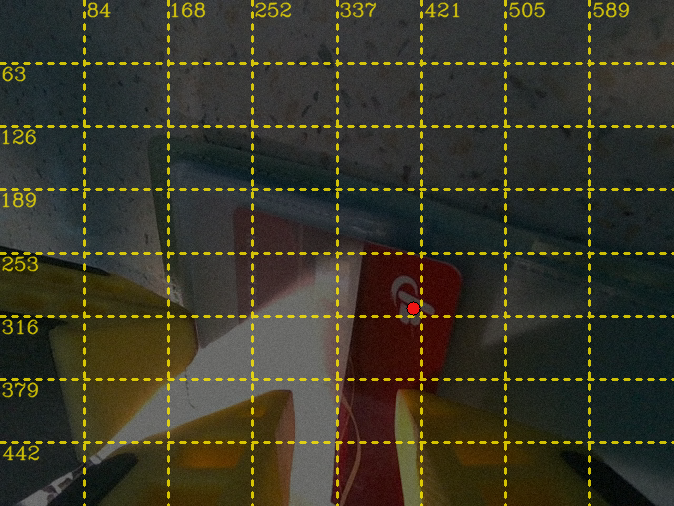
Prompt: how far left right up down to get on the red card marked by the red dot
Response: 1.3 cm to the right, 2.7 cm up.

